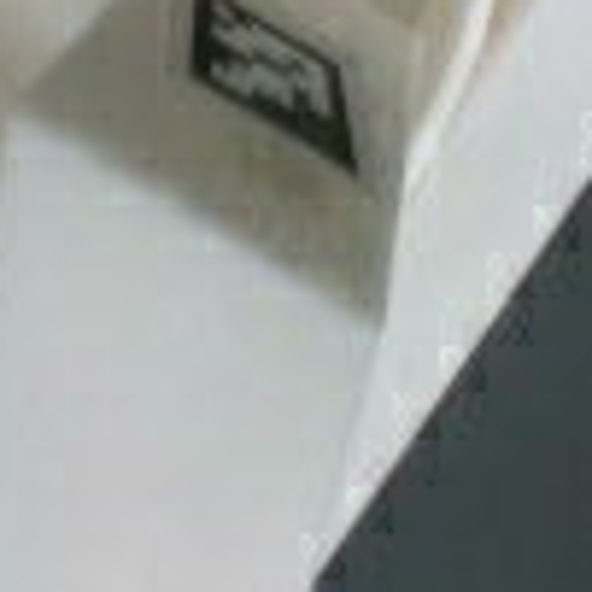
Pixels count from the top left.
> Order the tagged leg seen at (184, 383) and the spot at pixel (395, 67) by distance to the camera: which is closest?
I'd say the tagged leg seen at (184, 383).
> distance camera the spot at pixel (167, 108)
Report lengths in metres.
Looks like 0.091 m.
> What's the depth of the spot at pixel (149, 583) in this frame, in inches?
Maybe 3.6 in.
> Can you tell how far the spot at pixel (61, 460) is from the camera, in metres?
The camera is 0.087 m from the spot at pixel (61, 460).
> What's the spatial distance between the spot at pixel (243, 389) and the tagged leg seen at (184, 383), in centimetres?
~0.5 cm
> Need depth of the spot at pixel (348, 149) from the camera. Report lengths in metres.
That's 0.105 m.
